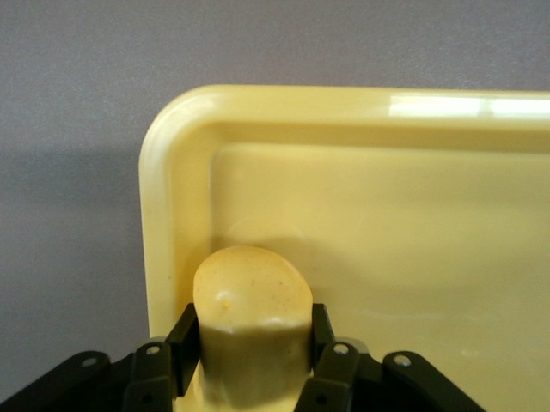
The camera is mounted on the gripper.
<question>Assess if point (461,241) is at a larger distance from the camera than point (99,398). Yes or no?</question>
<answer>yes</answer>
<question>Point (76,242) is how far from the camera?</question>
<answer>19.2 centimetres</answer>
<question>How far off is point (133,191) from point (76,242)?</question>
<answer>4.7 centimetres</answer>
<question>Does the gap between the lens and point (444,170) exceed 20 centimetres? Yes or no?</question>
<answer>no</answer>
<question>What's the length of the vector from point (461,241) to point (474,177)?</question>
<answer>3.4 centimetres</answer>
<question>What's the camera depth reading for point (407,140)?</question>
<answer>15.9 centimetres</answer>
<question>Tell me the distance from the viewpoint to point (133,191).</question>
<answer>18.5 centimetres</answer>
